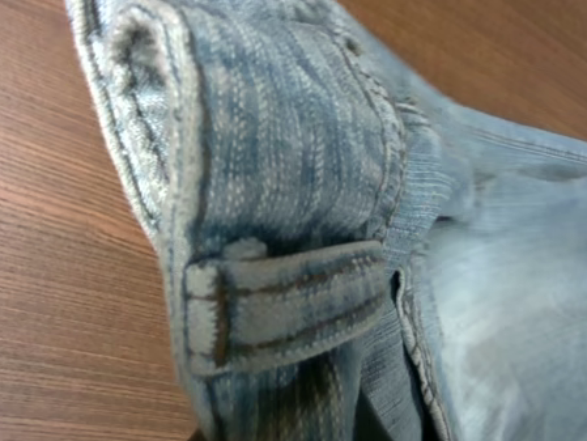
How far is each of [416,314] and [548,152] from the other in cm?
17.6

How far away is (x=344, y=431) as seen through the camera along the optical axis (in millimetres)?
61

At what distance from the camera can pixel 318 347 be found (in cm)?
7.5

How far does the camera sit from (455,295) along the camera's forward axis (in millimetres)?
293

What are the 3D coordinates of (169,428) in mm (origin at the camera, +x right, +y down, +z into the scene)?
(-68, 114, 232)

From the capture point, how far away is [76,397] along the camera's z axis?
0.217 metres

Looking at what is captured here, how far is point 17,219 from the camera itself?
0.212 m

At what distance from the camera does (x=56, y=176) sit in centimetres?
22.0

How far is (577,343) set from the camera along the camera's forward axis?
1.092ft

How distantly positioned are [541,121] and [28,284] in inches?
15.47

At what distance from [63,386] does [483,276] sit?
272 millimetres

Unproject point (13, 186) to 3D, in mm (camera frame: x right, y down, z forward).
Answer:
(-140, -17, 212)

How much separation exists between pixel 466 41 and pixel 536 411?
28.8 centimetres

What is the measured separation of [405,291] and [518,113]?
193 millimetres

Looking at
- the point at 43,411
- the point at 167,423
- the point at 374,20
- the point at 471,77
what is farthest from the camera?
the point at 471,77

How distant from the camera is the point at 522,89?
13.84 inches

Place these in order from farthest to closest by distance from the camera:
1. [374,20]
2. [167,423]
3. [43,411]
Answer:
[374,20] → [167,423] → [43,411]

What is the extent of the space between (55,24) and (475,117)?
0.277 m

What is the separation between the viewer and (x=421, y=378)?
27.3cm

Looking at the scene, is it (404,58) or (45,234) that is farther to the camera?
(404,58)

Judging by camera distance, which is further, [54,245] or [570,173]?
[570,173]

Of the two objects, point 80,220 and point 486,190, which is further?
point 486,190

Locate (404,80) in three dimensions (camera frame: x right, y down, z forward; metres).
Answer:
(0.079, -0.099, 0.300)
